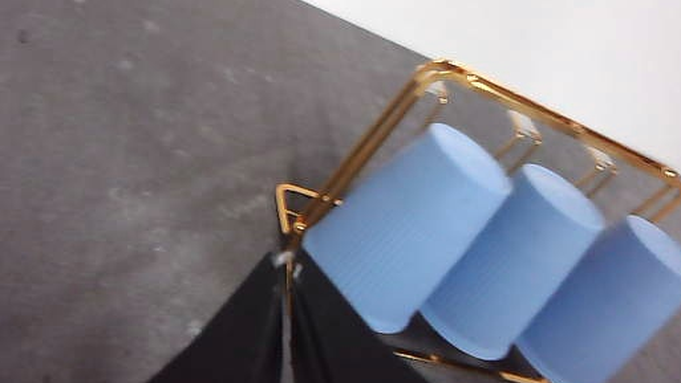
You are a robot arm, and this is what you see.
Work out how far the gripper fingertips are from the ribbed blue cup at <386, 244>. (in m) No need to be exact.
0.22
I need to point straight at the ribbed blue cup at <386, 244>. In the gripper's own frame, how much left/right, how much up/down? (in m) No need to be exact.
right by 0.06; down by 0.11
